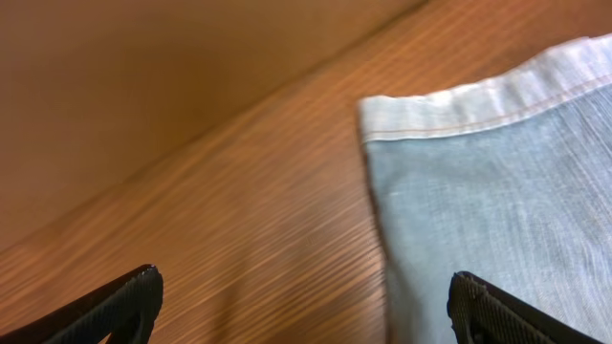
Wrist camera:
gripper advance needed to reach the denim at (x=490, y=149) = 13.4 cm
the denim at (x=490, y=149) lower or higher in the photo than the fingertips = higher
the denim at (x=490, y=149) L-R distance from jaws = right: 13.0 cm
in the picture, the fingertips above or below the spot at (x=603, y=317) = above
